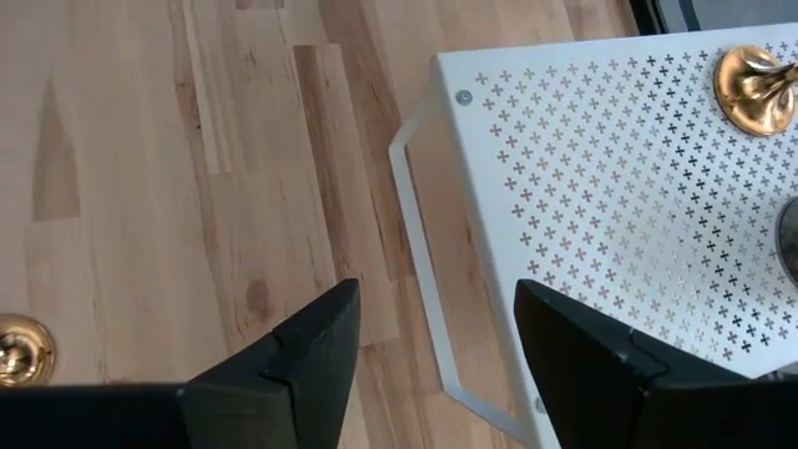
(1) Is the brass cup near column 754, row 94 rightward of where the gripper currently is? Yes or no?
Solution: Yes.
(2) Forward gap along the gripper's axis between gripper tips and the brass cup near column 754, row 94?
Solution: 7.5 in.
